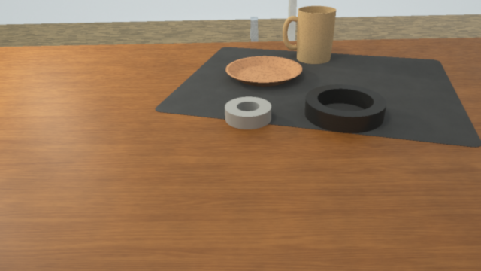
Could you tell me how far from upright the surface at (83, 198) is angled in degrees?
90 degrees

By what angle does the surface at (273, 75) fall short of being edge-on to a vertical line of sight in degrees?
90 degrees

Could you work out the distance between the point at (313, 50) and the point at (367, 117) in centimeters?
27.1 centimetres

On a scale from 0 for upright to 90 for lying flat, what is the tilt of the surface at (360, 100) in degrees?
0 degrees

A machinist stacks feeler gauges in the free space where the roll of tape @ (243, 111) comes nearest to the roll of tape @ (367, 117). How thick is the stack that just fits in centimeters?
4.9 centimetres

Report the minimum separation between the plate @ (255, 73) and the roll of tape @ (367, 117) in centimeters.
6.8 centimetres

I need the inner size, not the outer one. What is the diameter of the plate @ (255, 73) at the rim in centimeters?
12.7 centimetres

